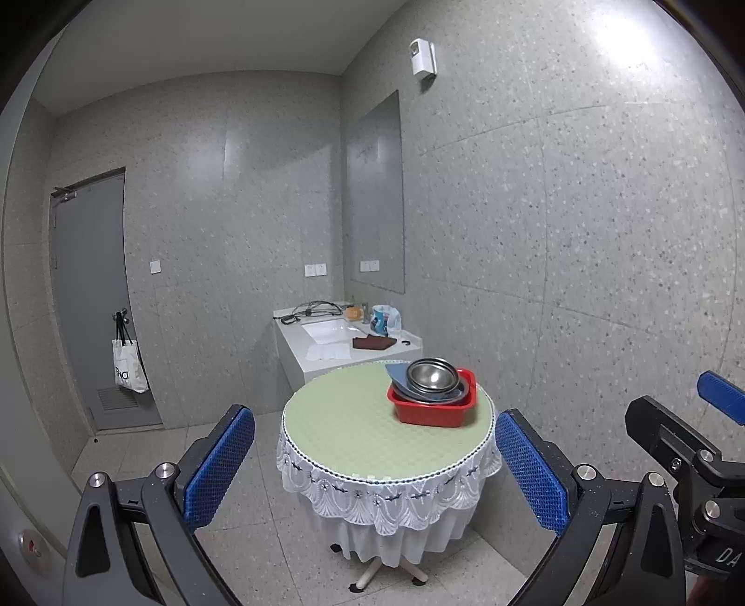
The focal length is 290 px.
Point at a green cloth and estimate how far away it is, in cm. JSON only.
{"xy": [342, 422], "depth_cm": 70.4}
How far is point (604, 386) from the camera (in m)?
0.58
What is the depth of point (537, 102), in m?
0.57
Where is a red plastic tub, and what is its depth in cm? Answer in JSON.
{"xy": [438, 415], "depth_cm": 65.1}
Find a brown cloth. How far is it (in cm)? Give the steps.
Location: (371, 341)
Opposite edges: (352, 341), (393, 344)
Apparent size = √((393 - 352)² + (344 - 341)²) = 41 px
Physical size ≈ 21.1 cm
Depth = focal length · physical size / apparent size = 290 · 21.1 / 41 = 149.2 cm
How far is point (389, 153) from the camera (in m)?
1.37
